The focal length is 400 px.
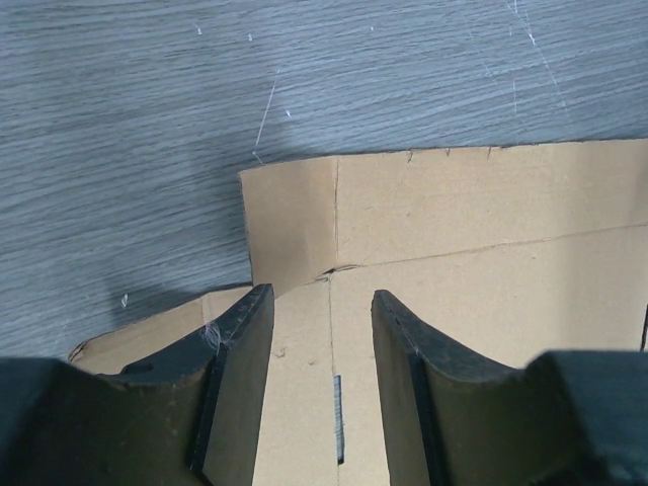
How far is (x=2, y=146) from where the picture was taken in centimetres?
14.8

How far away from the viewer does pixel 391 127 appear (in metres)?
0.197

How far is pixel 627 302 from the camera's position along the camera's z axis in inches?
11.39

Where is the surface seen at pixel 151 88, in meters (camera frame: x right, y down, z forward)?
(-0.070, -0.063, 0.160)

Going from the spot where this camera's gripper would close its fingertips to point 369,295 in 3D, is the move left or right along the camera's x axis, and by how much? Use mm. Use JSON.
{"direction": "right", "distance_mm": 26}

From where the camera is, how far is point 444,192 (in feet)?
0.706

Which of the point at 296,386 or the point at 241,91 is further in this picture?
the point at 296,386

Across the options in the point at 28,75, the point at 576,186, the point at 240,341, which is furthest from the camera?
the point at 576,186

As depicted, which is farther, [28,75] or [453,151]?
[453,151]

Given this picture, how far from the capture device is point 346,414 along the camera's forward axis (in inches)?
8.95

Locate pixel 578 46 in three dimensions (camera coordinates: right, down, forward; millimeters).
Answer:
(145, -113, 224)

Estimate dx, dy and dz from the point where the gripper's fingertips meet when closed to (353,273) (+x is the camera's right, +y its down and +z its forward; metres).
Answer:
(0.017, -0.002, 0.059)

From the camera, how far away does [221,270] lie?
18.6cm

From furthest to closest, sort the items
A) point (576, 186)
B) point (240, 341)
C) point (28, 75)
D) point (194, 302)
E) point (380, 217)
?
point (576, 186) > point (380, 217) > point (194, 302) > point (28, 75) > point (240, 341)

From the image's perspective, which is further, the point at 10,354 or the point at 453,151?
the point at 453,151

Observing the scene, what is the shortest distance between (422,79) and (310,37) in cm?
6.0

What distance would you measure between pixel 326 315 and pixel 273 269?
0.040m

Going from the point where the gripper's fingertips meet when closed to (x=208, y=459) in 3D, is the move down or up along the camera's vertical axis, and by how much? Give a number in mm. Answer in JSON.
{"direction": "down", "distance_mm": 22}

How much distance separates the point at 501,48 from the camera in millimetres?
208

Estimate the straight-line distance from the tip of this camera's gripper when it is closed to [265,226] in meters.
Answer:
0.051

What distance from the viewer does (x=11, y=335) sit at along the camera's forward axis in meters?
0.163

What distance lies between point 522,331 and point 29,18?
29.9 cm

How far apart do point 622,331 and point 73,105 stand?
1.221 feet

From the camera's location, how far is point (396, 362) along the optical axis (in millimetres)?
96

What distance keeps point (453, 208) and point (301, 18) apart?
0.402 ft

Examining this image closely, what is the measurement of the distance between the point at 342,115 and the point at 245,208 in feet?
0.208

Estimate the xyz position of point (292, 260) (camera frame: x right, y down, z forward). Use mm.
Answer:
(-16, 8, 194)
